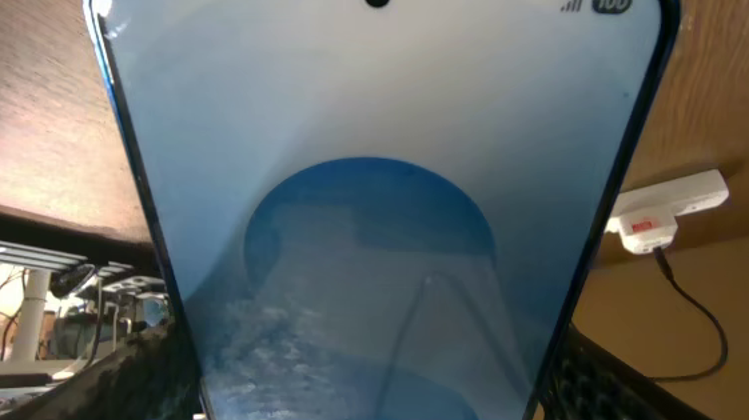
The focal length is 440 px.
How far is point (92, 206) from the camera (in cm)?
33.7
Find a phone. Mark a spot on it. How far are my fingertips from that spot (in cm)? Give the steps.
Where the fingertips would meet: at (373, 344), depth ≈ 9.5 cm
Phone: at (381, 103), depth ≈ 6.1 cm
Ahead = object depth - fingertip depth = 6.1 - 9.5 = -3.4 cm
Right of the fingertips ≈ 0.1 cm
Down from the fingertips ≈ -4.6 cm
Straight-line distance = √(ahead² + right² + down²) = √((-3.4)² + 0.1² + (-4.6)²) = 5.7 cm
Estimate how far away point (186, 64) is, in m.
0.060
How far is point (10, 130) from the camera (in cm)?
24.5
